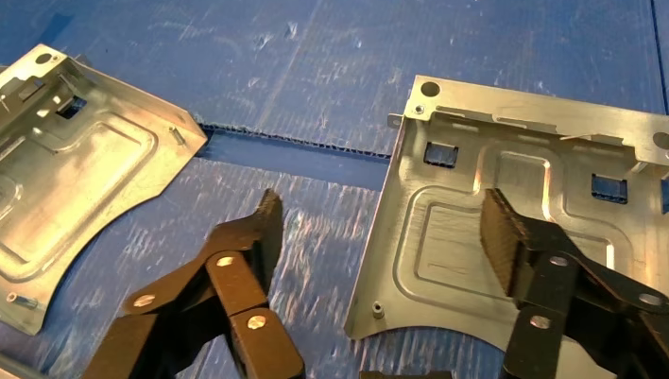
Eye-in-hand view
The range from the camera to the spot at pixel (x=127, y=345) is 8 cm.
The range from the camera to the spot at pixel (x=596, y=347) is 10 cm.
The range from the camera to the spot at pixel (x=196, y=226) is 20 cm.
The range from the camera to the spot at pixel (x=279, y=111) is 23 cm.
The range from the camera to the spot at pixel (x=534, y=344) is 8 cm.
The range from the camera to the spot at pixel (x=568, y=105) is 19 cm.
